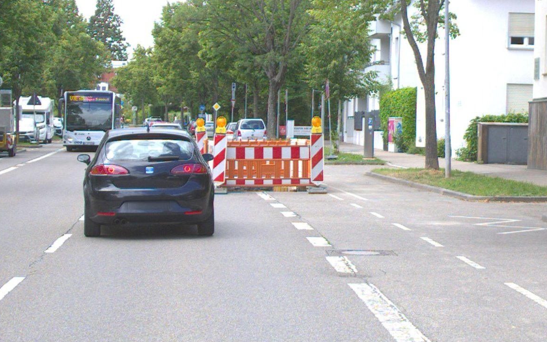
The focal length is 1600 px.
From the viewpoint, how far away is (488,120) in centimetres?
5813

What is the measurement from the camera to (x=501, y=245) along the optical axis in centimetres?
2024

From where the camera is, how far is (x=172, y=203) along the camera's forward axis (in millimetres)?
20207

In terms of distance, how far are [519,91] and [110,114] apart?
25643mm

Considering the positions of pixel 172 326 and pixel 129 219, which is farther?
pixel 129 219

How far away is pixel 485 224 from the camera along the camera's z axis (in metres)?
24.5

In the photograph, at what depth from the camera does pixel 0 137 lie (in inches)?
2581

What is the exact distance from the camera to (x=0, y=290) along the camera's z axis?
48.4ft

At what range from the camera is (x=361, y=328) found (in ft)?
40.0

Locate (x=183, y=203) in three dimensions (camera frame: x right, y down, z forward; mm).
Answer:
(-1136, 400, 20224)

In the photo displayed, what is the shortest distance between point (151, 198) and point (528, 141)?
3517 cm

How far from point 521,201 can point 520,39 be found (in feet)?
99.9

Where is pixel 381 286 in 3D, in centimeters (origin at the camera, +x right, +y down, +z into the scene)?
(103, 109, 1522)

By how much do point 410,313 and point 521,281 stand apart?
113 inches

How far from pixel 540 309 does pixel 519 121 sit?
4529 cm

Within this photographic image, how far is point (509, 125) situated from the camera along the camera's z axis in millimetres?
53843

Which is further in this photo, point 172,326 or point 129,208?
point 129,208

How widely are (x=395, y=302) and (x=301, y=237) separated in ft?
25.3

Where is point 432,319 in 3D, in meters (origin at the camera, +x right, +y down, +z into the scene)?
(1.26, 1.17, 12.76)

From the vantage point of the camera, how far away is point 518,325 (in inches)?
488
